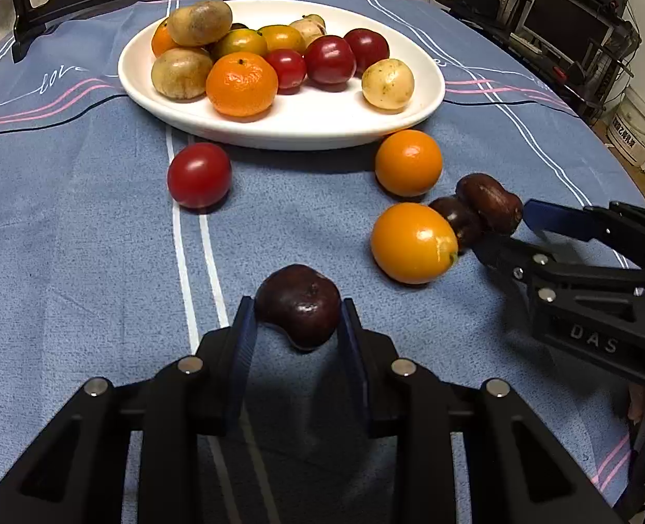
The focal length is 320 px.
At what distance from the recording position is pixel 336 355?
0.407 feet

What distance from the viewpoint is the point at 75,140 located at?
0.505ft

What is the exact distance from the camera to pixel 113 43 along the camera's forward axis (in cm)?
22.3

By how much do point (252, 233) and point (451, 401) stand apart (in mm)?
111

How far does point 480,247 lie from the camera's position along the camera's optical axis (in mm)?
151

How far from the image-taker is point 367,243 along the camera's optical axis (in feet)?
0.504

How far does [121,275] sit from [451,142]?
230mm

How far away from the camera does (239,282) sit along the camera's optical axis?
133 mm

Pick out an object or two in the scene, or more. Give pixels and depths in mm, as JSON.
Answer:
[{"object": "dark purple plum", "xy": [298, 303], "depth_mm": 108}]

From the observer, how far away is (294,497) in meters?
0.092

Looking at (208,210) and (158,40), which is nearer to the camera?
(208,210)

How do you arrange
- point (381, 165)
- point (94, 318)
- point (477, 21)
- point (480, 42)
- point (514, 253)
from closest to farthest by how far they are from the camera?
point (94, 318), point (514, 253), point (381, 165), point (480, 42), point (477, 21)

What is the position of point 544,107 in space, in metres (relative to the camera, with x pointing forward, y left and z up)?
(0.284, -0.276, 0.175)

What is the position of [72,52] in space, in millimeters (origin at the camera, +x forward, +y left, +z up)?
(210, 272, 223)

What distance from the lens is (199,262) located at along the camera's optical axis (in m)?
0.133

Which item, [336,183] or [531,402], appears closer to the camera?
[531,402]

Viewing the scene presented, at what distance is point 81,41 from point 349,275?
1.322ft

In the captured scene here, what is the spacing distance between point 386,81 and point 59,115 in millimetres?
248
